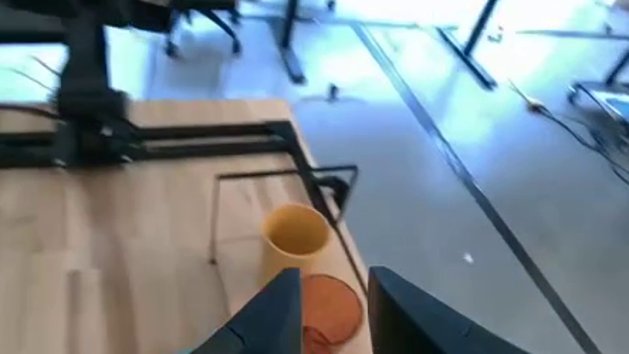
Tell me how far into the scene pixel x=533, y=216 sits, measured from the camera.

8.1 feet.

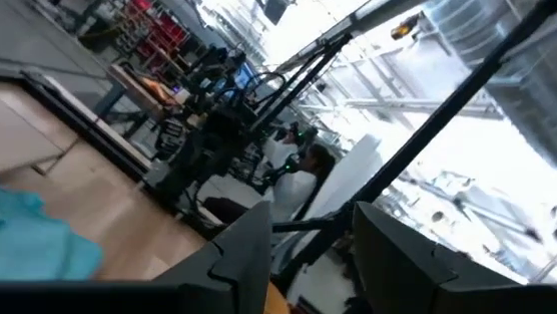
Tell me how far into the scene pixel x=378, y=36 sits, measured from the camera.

11.7 feet.

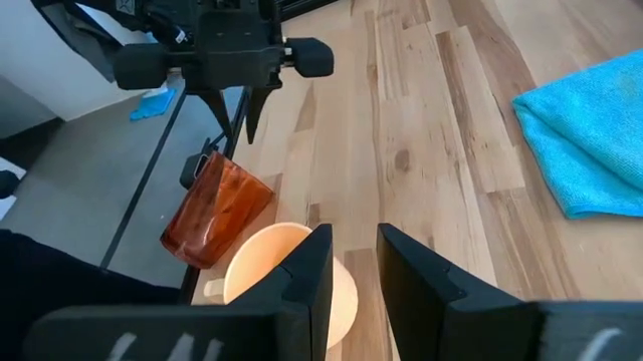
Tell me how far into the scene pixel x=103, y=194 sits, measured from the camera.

7.5 feet.

